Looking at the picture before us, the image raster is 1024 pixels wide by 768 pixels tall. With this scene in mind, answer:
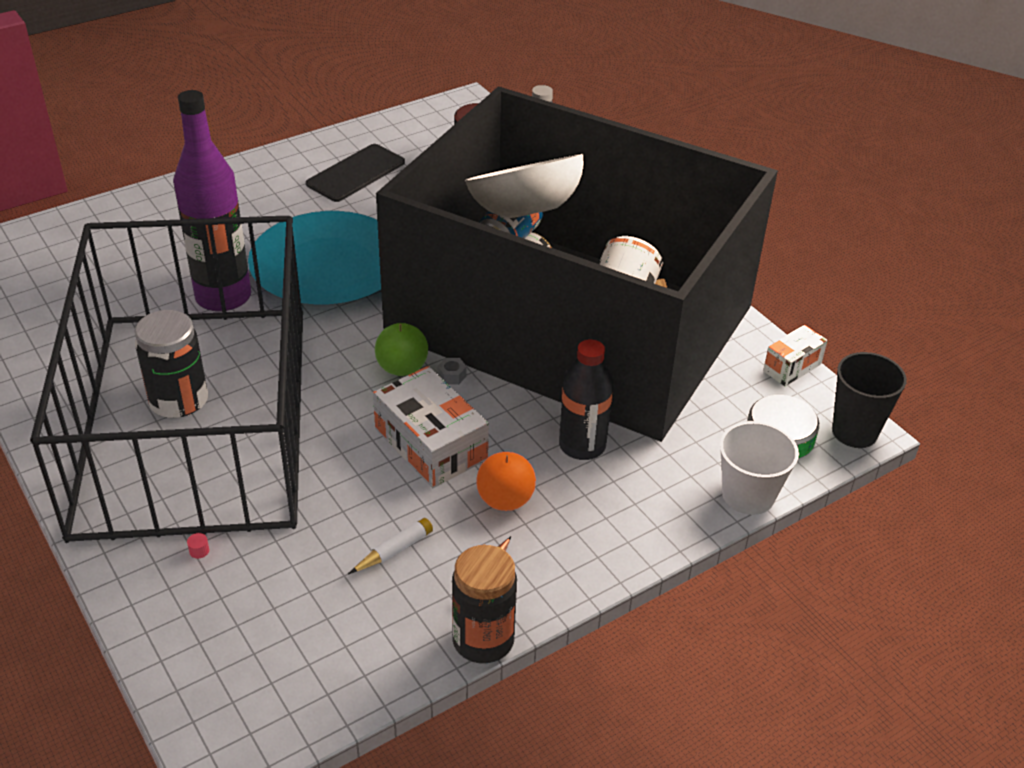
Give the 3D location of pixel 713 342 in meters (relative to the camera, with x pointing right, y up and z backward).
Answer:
(0.254, 0.052, -1.573)

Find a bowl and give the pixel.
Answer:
[527,187]

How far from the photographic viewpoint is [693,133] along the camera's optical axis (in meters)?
3.74

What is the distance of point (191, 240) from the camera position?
1.60 meters

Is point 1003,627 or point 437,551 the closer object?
point 437,551

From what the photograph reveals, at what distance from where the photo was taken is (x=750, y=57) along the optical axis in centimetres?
410.1

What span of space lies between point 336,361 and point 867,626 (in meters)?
1.32

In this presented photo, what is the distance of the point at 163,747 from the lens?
1.19 metres

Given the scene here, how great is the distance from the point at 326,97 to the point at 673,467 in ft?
8.75

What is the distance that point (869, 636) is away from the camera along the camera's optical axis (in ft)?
7.88

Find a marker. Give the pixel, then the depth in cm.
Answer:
(395, 544), 135.9 cm

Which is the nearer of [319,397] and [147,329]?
[147,329]

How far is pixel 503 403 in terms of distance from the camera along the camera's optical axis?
1.55m

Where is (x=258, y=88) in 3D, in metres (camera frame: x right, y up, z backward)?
(-0.785, 0.915, -3.868)

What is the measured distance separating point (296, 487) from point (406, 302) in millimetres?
295

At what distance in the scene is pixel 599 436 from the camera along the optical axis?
1464 millimetres

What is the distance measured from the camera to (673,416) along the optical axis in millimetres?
1518

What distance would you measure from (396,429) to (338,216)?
0.47 metres

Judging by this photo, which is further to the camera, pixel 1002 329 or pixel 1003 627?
pixel 1002 329
